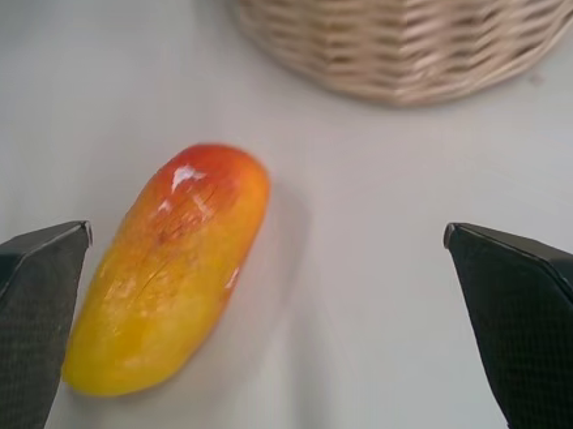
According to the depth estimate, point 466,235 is 4 in from the camera.
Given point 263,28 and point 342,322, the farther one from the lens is point 263,28.
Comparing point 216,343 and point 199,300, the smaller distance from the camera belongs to point 199,300.
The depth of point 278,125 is 11 in.
